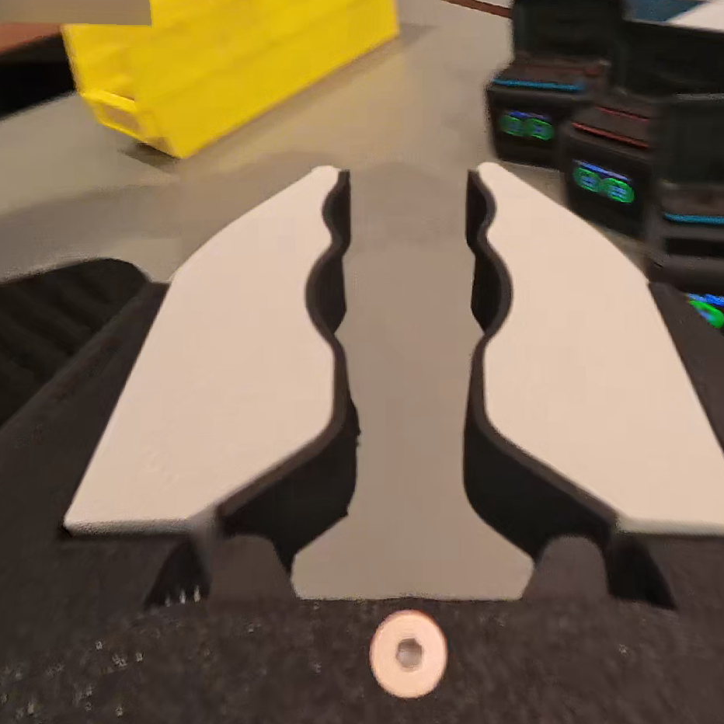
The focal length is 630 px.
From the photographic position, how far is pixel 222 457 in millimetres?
74

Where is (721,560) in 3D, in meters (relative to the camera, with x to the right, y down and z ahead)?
(0.035, 0.018, 0.063)

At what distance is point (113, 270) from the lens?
14.75 inches

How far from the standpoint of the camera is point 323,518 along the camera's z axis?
83 mm

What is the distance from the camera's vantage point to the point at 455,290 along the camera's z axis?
12.41 inches

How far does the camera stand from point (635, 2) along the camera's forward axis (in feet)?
1.654

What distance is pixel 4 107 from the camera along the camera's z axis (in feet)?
2.486

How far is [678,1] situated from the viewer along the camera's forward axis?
488mm

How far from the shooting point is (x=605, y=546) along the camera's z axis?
6.7cm

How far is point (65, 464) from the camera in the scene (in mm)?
75
